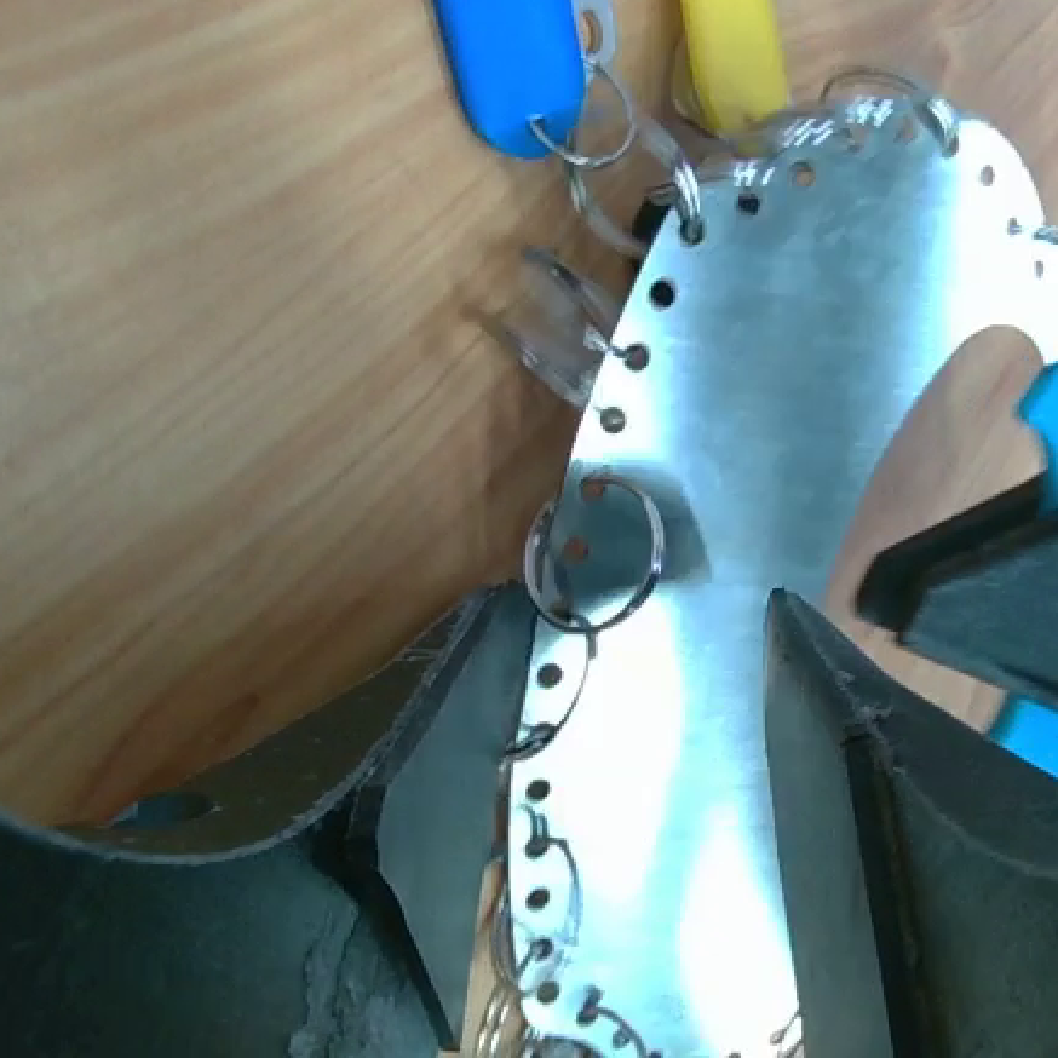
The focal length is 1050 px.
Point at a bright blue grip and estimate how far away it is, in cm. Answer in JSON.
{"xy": [519, 59], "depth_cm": 13.4}
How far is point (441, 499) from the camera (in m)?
0.142
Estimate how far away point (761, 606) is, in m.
0.164
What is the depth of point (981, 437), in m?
0.332
